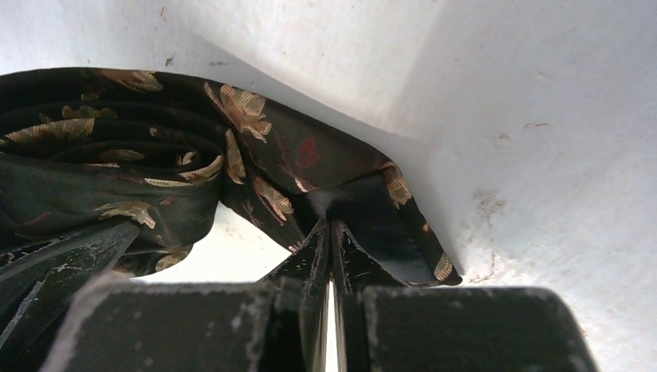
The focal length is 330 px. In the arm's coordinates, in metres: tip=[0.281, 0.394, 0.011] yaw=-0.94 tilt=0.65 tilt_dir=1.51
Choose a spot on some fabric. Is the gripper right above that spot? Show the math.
Fabric: pixel (140, 146)
Where the gripper would land: (333, 222)
Gap right in the picture ≈ -0.073 m
Gap up in the picture ≈ 0.036 m
Picture right, in the arm's axes = (cos(yaw), sin(yaw)) = (cos(-0.94), sin(-0.94)) = (0.590, -0.808)
Picture up, in the arm's axes = (-sin(yaw), cos(yaw)) = (0.808, 0.590)
Move = gap right × picture right + gap up × picture up = -0.073 × (0.590, -0.808) + 0.036 × (0.808, 0.590) = (-0.014, 0.080) m
Goal = tip + move = (0.281, 0.394) + (-0.014, 0.080) = (0.267, 0.474) m
Length of the move = √((-0.014)² + 0.080²) = 0.081 m
Lined up (within 0.02 m)? 0.081 ≥ 0.02, so no
